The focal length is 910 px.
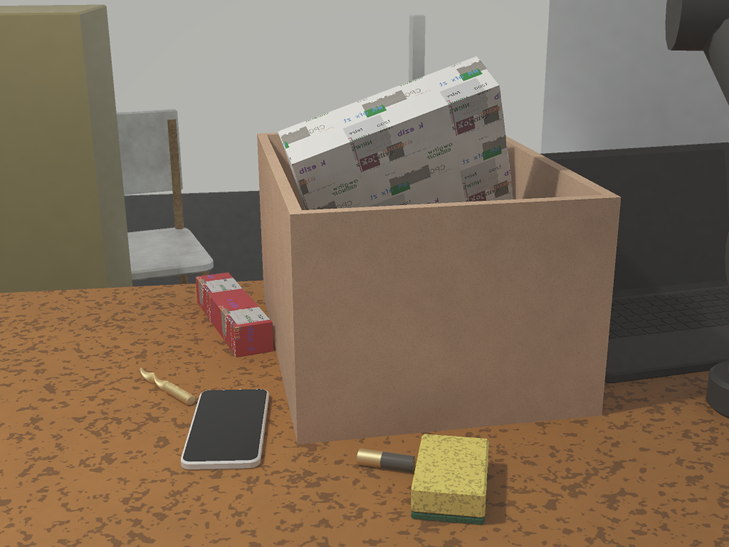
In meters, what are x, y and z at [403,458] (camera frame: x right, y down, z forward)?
(0.034, 0.161, 0.788)

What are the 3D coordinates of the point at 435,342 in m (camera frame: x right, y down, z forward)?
(0.065, 0.064, 0.831)

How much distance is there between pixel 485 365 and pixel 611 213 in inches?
7.15

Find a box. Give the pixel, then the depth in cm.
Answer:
[234,315], 104.9 cm

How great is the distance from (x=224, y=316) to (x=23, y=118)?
96.7 cm

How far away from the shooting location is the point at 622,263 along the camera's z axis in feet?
3.845

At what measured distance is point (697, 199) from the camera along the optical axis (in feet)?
3.933

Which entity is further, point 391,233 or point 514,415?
point 514,415

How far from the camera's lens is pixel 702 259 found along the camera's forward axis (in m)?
1.201

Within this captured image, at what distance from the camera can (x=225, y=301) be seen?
3.580 ft

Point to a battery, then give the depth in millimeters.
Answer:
(386, 460), 790 millimeters

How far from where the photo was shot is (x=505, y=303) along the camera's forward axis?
83.1 centimetres

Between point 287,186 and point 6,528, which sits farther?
point 287,186

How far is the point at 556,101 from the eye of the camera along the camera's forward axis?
6022 millimetres

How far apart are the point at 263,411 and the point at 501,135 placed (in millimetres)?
360

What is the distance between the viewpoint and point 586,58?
5.652m

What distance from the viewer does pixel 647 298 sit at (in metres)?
1.162

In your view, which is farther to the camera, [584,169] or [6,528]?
[584,169]

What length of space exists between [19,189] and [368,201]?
1.167 meters
